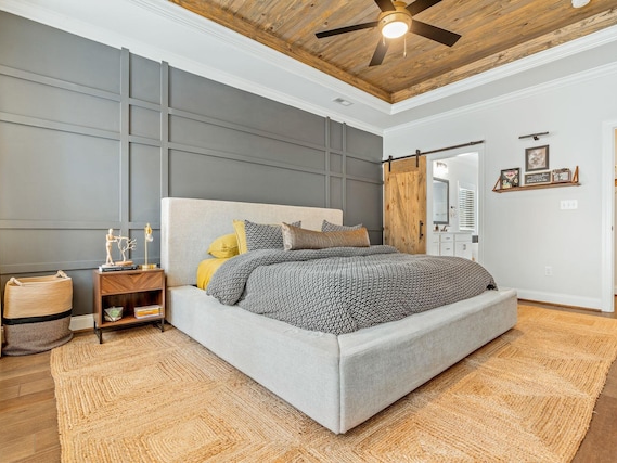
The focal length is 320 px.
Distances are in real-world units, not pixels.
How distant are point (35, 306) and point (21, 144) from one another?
126cm

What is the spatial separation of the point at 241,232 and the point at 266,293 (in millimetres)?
1242

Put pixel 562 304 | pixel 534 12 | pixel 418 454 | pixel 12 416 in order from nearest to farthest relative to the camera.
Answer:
pixel 418 454, pixel 12 416, pixel 534 12, pixel 562 304

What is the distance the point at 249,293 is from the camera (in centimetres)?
208

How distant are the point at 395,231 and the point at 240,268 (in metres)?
3.53

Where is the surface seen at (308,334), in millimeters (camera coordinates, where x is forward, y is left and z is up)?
(1531, -2, -500)

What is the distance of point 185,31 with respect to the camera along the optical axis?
2.83 meters

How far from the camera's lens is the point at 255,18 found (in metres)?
3.03

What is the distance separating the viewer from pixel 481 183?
4196mm

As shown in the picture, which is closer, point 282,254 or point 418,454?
point 418,454

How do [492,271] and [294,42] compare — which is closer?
[294,42]

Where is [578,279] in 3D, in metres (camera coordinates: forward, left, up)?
(3.43, -3.04, -0.54)

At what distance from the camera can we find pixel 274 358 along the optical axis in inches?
62.3

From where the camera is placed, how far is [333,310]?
1531mm

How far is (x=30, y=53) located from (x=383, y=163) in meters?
4.46

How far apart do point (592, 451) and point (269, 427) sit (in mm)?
1303

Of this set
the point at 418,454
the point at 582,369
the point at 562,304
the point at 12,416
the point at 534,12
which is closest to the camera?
the point at 418,454

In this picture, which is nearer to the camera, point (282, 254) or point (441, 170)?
point (282, 254)

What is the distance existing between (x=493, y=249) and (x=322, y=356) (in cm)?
367

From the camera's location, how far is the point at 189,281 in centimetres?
306

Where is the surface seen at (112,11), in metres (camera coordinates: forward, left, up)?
(2.59, 1.57, 1.77)

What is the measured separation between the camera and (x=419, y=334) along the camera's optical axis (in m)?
1.59

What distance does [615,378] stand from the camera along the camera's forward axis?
1762mm
